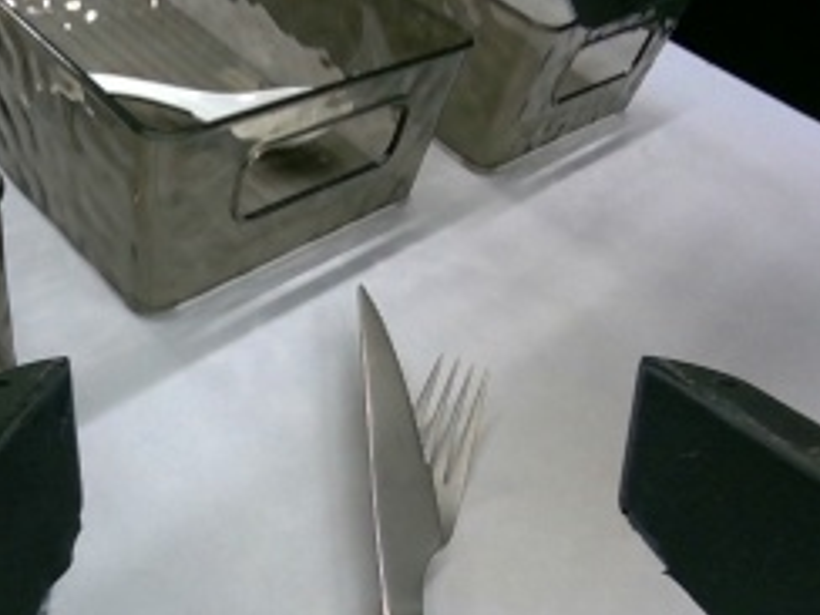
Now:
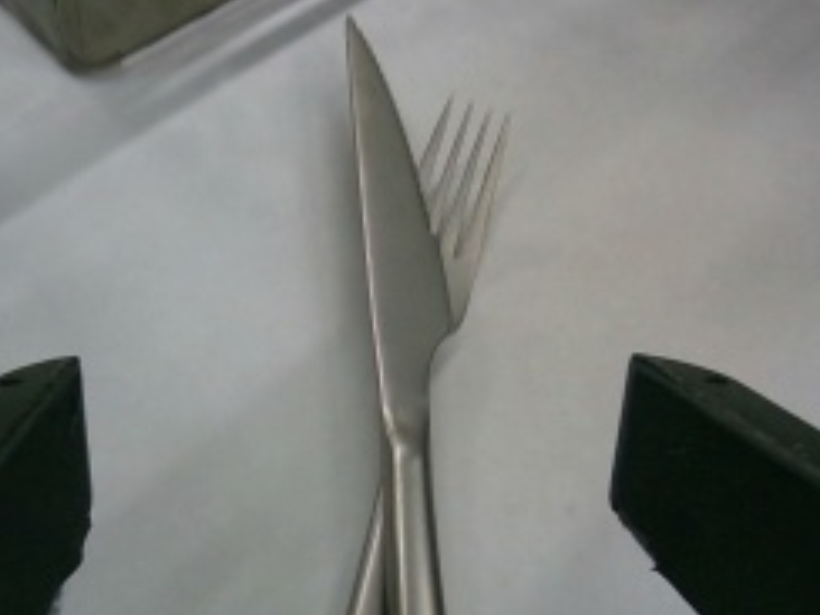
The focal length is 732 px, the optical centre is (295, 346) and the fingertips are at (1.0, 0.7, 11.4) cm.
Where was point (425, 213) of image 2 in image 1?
[419, 445]
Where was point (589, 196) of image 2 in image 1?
[556, 436]
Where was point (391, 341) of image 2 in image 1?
[391, 551]
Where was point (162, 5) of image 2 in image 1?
[214, 265]
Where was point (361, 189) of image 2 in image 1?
[367, 422]
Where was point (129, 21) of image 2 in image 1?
[187, 277]
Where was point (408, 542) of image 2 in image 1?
out of view
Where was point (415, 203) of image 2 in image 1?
[411, 436]
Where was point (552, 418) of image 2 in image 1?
out of view
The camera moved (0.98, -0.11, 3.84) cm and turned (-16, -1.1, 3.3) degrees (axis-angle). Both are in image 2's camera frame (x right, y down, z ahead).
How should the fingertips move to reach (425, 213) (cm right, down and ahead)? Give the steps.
In image 1: (419, 445)
Lens distortion: small
Corrected for the turn = (419, 445) rotated by (16, 1.1, -3.3) degrees = (434, 232)
Parallax in y = 232 − 213 = 19 px
Pixels from centre = 232 − 346 = -114 px
Depth = (focal length × move down − pixels from centre × move ahead) / parallax = (732 × (-0.11) − (-114) × 3.84) / 19 = (-80.52 − (-437.76)) / 19 = 357.24 / 19 = 18.8 cm
Right of the camera = (x − centre x) × depth / focal length = (425 − 295) × 18.8 / 732 = 3.3 cm
Down from the camera = (y − centre y) × depth / focal length = (213 − 346) × 18.8 / 732 = -3.4 cm
From the fingertips = (right, down, depth) − fingertips = (3.3, -3.4, 18.8) − (1.0, 0.7, 11.4) = (2.3, -4.1, 7.4) cm
Is that point where the fingertips would close? no
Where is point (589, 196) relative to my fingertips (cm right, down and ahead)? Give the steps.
In image 1: (556, 436)
Lens distortion: small, but the shift is too small to rely on once the turn is undone
Estimated depth ≈ 21.7 cm
Right of the camera = (x − centre x) × depth / focal length = (589 − 295) × 21.7 / 732 = 8.7 cm
Down from the camera = (y − centre y) × depth / focal length = (196 − 346) × 21.7 / 732 = -4.4 cm
From the fingertips = (right, down, depth) − fingertips = (8.7, -4.4, 21.7) − (1.0, 0.7, 11.4) = (7.7, -5.1, 10.3) cm
Is that point where the fingertips would close? no
